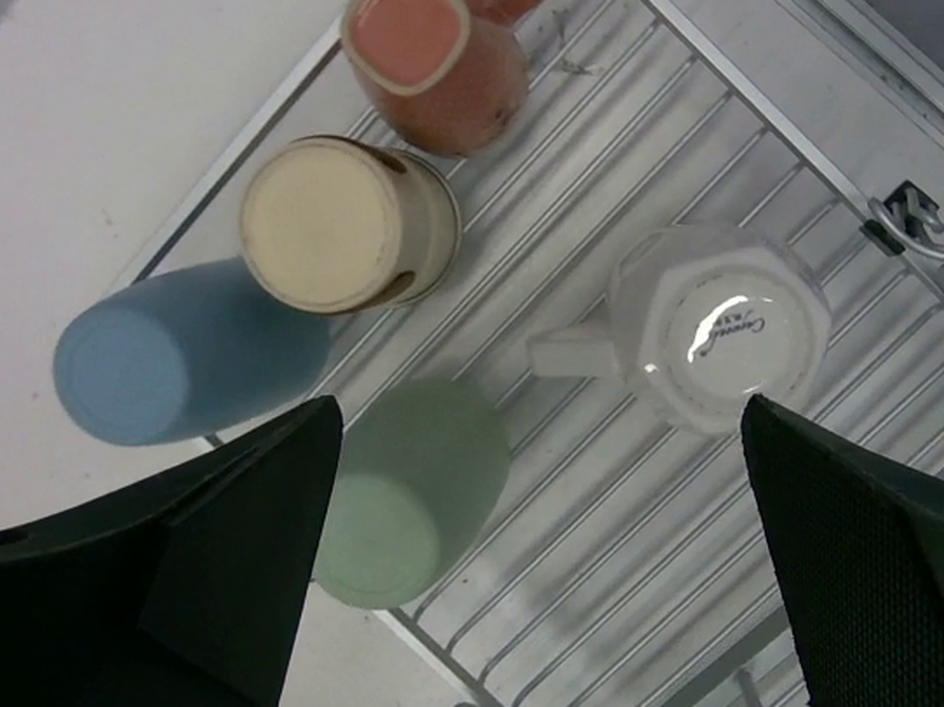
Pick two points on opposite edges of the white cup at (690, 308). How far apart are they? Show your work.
Physical span: about 6.7 cm
Endpoints: (655, 408), (721, 224)
Span in pixels = sqrt((721 - 655)^2 + (408 - 224)^2) = 195 px
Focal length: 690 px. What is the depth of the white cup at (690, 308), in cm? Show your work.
Distance = focal length * physical span / span in pixels = 690 * 6.7 / 195 = 23.7 cm
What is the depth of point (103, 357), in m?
0.24
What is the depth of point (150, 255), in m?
0.29
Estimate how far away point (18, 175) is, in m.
0.40
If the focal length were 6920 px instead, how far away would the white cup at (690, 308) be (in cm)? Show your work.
Distance = focal length * physical span / span in pixels = 6920 * 6.7 / 195 = 237.8 cm
